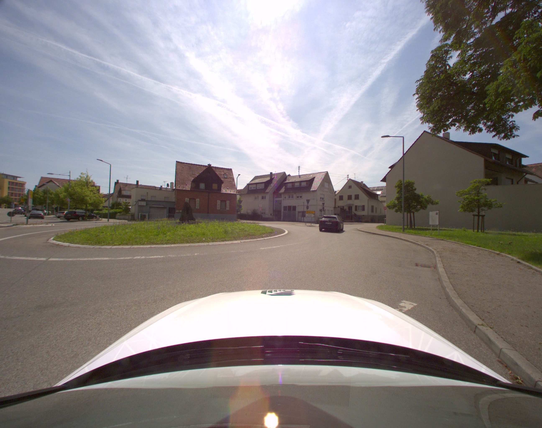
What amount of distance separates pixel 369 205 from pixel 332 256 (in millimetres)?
44168

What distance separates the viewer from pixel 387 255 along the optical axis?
7.66m

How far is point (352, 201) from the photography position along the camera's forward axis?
4847cm

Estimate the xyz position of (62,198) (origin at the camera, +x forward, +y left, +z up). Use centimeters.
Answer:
(3633, 3800, 250)

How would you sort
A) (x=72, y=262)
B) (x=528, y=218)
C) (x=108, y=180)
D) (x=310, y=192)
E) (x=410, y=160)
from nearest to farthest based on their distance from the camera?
1. (x=72, y=262)
2. (x=528, y=218)
3. (x=410, y=160)
4. (x=108, y=180)
5. (x=310, y=192)

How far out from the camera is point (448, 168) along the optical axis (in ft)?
72.8

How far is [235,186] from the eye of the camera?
35.7 metres

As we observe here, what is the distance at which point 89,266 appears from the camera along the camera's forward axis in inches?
221

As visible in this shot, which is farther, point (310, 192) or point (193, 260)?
point (310, 192)

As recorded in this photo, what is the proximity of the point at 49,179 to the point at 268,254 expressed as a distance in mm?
115059

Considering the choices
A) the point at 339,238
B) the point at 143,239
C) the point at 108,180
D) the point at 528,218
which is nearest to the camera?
the point at 143,239

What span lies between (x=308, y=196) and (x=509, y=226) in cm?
2735

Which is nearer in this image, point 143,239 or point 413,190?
point 143,239

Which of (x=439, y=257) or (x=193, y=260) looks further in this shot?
(x=439, y=257)

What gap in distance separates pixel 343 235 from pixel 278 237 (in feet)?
18.4

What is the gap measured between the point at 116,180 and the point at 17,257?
61.8 m

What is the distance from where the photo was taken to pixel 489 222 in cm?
1911

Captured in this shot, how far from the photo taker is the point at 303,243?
10109mm

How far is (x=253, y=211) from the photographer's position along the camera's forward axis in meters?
47.4

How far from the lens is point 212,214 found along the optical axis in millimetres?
32725

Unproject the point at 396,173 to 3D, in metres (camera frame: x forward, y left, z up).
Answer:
(27.45, -16.49, 5.27)

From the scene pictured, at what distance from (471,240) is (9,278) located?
16912mm

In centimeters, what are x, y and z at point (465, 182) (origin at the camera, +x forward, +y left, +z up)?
(2083, -1956, 302)
